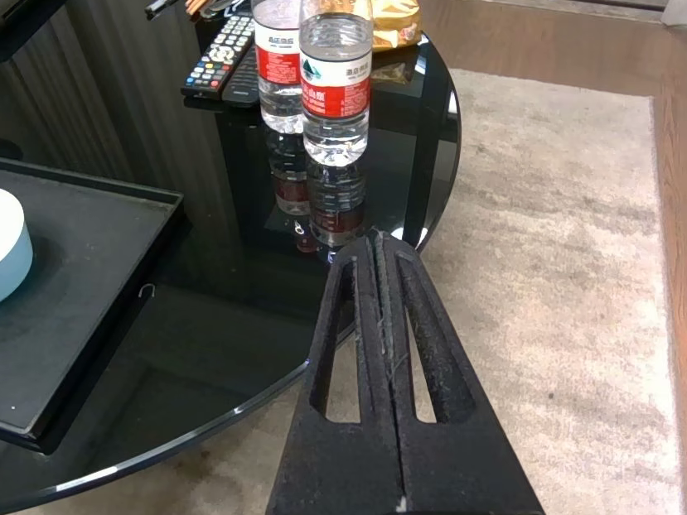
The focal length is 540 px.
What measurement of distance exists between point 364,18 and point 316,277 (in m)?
0.220

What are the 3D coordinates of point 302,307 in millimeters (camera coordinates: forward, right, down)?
(434, -33, 41)

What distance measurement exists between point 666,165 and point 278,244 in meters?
1.120

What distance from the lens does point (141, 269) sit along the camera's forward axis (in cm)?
45.2

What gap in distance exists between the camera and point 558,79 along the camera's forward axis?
1.466m

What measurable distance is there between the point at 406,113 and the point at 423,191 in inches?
5.19

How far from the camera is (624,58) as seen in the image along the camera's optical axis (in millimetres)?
1534

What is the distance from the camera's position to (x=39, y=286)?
44.0cm

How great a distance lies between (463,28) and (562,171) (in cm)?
66.8

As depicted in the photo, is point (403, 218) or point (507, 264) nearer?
point (403, 218)

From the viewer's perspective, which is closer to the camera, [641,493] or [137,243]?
[137,243]

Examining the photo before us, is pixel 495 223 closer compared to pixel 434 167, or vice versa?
pixel 434 167

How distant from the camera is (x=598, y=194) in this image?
3.819 ft

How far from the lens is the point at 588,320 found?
0.956 meters

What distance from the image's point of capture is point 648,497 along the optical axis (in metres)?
0.766

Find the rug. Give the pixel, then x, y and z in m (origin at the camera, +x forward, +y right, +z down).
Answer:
[545, 266], at (1.037, 0.389, 0.017)

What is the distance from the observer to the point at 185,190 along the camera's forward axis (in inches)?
20.72

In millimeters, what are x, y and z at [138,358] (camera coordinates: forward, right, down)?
(401, -156, 77)
